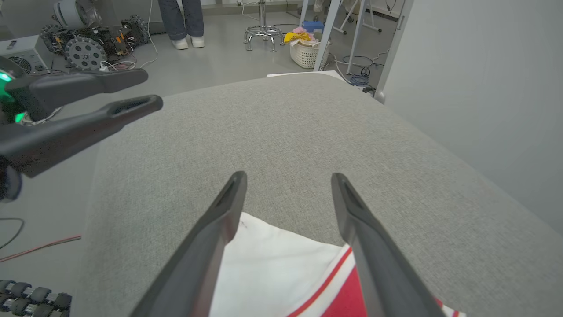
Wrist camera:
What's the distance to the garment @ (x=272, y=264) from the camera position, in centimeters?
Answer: 18.9cm
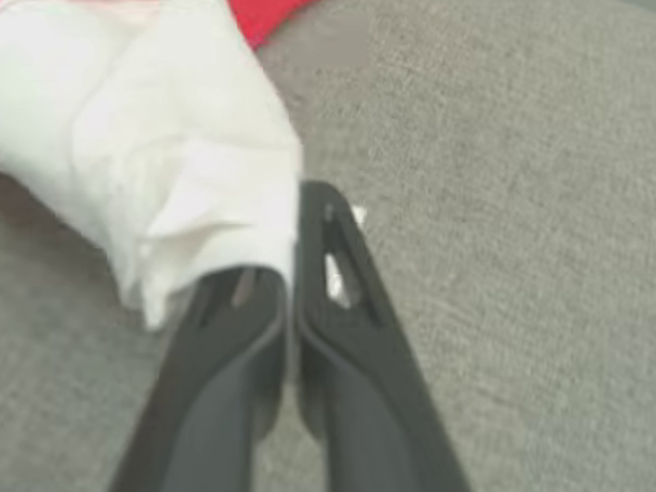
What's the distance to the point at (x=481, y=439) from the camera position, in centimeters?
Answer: 19.2cm
